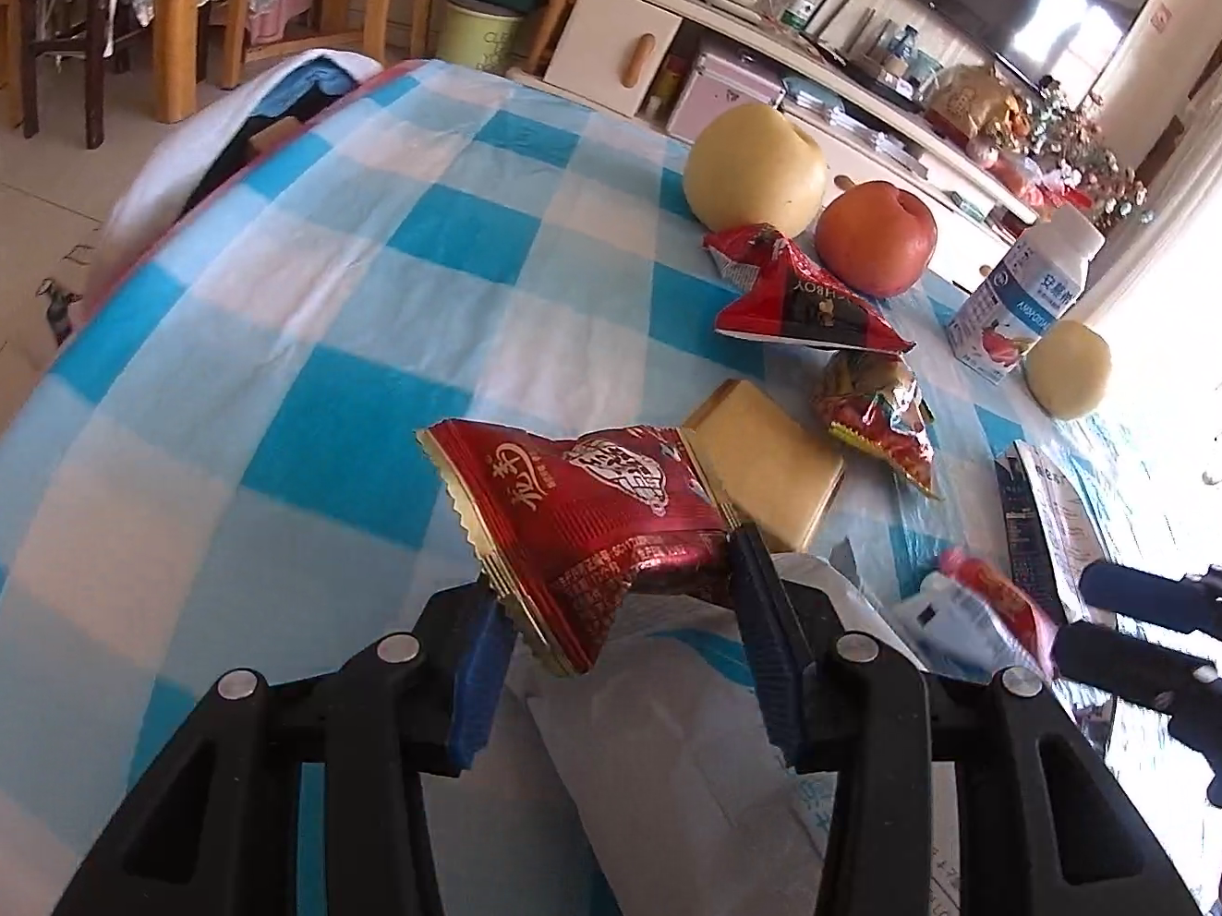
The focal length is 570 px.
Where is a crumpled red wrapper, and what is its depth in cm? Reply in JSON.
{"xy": [583, 525], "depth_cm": 9.9}
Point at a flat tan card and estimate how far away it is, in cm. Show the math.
Position in the image: (768, 456)
Edge pixels: (695, 409), (823, 512)
Size in pixels = √((823 − 695)² + (512 − 409)²) = 164 px
True size ≈ 5.9 cm
Distance = focal length × true size / size in pixels = 570 × 5.9 / 164 = 20.5 cm
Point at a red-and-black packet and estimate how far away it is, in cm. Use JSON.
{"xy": [800, 308], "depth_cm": 21.6}
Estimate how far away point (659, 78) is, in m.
1.23
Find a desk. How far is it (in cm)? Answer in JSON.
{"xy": [287, 313], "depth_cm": 16.5}
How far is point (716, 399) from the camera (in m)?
0.21
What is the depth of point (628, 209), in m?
0.29
